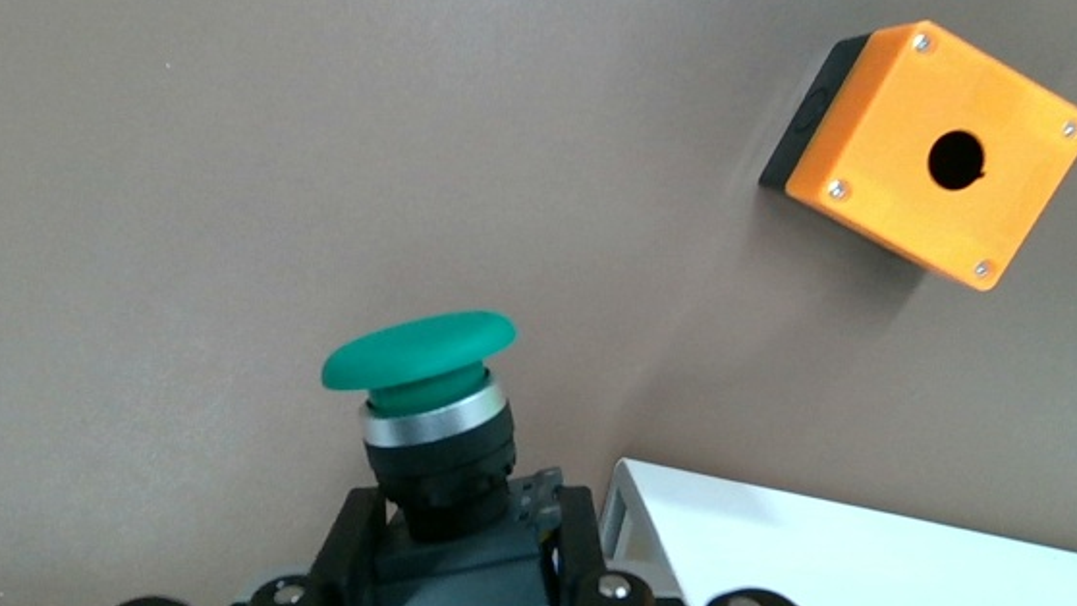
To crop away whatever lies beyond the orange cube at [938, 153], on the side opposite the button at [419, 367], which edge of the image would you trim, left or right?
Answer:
Right.
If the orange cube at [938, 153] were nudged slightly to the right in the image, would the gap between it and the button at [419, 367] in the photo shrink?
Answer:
No.
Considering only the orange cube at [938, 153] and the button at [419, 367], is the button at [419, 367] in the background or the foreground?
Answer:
The foreground.
